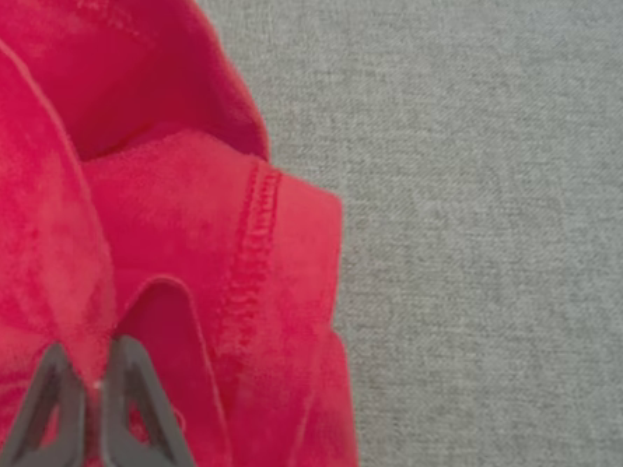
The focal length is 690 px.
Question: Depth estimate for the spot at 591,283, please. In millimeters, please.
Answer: The camera is 170 mm from the spot at 591,283.

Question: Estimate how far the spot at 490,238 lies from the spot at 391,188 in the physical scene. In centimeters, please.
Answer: 2.5 cm or so.

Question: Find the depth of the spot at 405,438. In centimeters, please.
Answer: Roughly 14.0 cm.

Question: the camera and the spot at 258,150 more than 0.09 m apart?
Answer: Yes

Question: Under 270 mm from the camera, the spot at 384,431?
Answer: Yes

